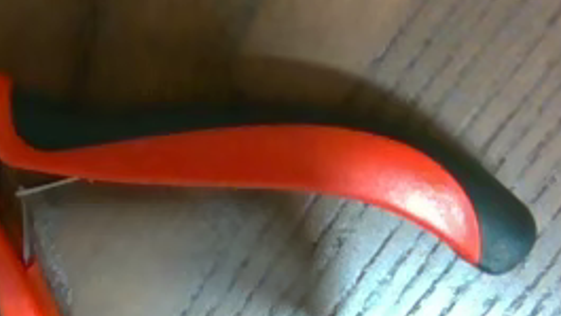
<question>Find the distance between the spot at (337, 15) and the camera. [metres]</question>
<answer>0.105 m</answer>
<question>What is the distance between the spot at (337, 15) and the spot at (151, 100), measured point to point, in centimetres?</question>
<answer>2.9 cm</answer>
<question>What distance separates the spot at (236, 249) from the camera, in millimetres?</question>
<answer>111 mm</answer>
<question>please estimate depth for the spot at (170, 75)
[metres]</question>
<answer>0.102 m</answer>
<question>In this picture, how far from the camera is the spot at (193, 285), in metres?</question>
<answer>0.111 m</answer>
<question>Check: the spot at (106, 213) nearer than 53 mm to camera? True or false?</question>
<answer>false</answer>
